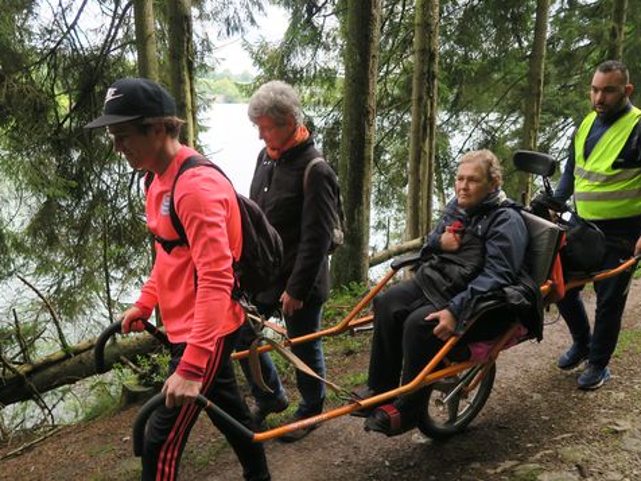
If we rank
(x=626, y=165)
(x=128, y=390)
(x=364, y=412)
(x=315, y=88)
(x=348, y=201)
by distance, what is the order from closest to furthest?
1. (x=364, y=412)
2. (x=626, y=165)
3. (x=128, y=390)
4. (x=348, y=201)
5. (x=315, y=88)

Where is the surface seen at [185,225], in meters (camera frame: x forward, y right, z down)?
(2.16, -0.51, -0.06)

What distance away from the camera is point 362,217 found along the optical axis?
6.22 meters

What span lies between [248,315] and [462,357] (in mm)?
1298

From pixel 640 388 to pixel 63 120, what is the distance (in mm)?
6797

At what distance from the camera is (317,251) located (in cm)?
320

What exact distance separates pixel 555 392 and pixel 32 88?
6480mm

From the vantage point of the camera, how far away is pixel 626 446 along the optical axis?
11.1ft

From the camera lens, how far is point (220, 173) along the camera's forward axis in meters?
2.31

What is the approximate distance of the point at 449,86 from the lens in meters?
10.7

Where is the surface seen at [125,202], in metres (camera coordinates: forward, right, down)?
(7.74, -2.64, -0.51)

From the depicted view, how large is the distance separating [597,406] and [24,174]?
6.56m

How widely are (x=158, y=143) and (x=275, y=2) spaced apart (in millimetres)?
7424

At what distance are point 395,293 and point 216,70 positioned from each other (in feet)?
22.3

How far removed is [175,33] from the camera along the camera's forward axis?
5734mm

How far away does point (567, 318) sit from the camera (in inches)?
173

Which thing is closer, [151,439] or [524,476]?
[151,439]

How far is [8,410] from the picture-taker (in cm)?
776

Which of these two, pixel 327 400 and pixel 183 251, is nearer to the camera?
pixel 183 251

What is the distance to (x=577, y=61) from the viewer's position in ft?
38.6

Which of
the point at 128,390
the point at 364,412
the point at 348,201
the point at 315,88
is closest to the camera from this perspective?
the point at 364,412

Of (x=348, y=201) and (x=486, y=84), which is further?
(x=486, y=84)

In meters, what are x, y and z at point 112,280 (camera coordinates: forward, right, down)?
(8.17, -2.98, 0.58)
